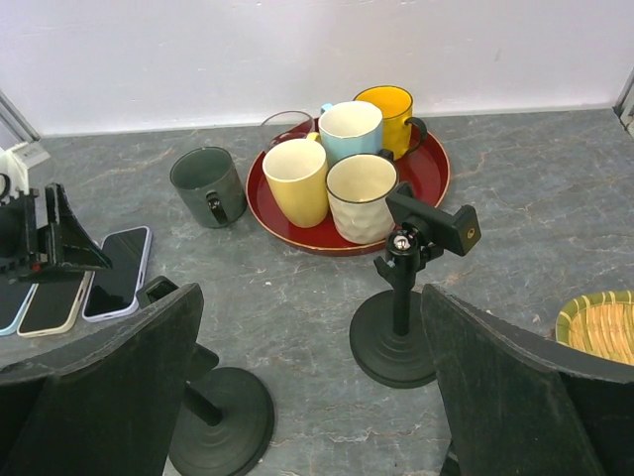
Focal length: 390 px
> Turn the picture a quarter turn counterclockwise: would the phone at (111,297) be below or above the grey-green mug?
Below
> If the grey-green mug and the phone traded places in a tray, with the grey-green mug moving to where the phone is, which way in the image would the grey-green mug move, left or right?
Left
